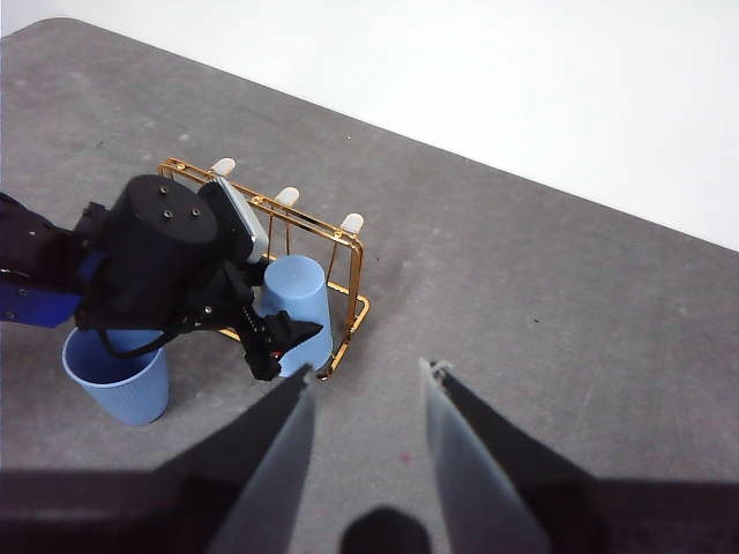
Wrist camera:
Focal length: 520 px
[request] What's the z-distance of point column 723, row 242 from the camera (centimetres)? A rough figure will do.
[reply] 82 cm
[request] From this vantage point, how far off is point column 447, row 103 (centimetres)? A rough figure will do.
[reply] 83 cm
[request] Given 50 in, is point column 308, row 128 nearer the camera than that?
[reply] Yes
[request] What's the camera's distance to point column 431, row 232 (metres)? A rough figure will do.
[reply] 0.76 m
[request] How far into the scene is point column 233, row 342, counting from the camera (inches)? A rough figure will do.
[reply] 24 in
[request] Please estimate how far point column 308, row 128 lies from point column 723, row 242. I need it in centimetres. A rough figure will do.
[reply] 69 cm
